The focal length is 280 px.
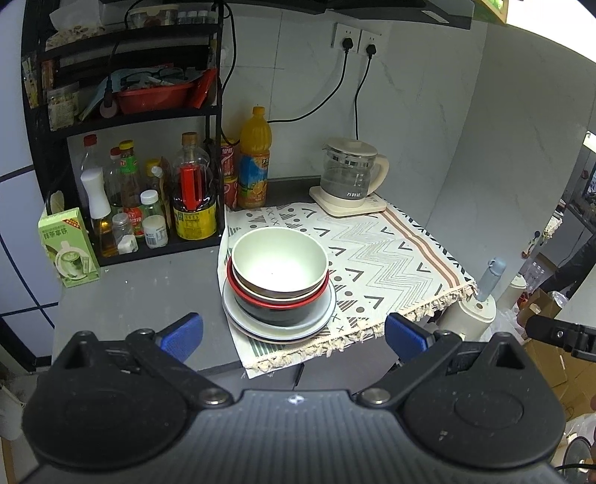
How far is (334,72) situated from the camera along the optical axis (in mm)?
683

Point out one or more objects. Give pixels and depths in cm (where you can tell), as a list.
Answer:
- glass kettle [348,175]
- white bowl [279,261]: 49.9 cm
- green carton [67,248]: 41.3 cm
- patterned cloth [373,253]: 68.2 cm
- orange drink bottle [255,160]: 67.6 cm
- red-rimmed bowl [276,306]: 38.9 cm

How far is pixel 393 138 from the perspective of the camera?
36.90 inches

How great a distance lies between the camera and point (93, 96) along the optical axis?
400mm

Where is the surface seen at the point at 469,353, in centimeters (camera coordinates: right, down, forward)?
(6.2, 3.7, 7.9)

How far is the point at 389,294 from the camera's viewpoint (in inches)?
22.90

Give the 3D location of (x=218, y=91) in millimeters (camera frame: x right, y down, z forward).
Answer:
(-146, -302, 456)

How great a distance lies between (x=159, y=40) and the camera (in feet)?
1.412

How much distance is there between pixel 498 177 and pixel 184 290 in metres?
1.279

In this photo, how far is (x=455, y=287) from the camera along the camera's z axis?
2.095ft

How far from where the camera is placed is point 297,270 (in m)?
0.491

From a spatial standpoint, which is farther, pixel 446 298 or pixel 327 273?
pixel 446 298

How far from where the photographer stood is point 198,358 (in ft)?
1.357

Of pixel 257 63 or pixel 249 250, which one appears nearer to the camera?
pixel 249 250

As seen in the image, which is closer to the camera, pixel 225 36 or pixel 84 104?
pixel 84 104

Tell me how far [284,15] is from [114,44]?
419 millimetres

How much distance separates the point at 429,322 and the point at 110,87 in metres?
1.322

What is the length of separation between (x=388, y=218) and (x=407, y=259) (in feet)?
0.633
